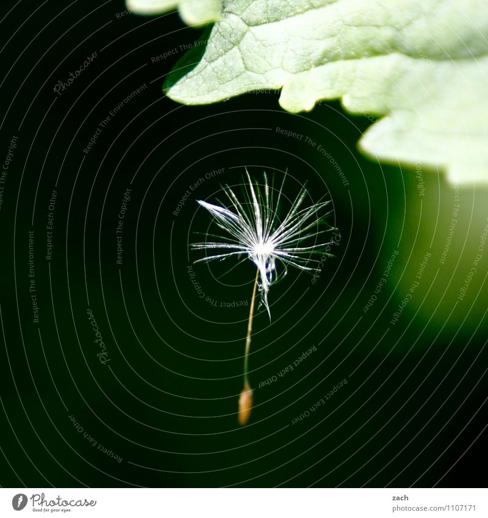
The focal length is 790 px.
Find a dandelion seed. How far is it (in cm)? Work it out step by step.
Position in the image: (264, 245)
Endpoints: (240, 423), (266, 176)
Size in the image = √((266 - 240)² + (423 - 176)²) = 248 px
True size ≈ 1.8 cm
Distance from the camera = focal length · true size / size in the image = 790 · 1.8 / 248 = 5.7 cm
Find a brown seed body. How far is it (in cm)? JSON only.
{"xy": [245, 404], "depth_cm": 5.7}
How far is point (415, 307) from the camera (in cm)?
5.8
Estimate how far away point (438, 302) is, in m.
0.058
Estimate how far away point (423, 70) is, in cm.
5.3
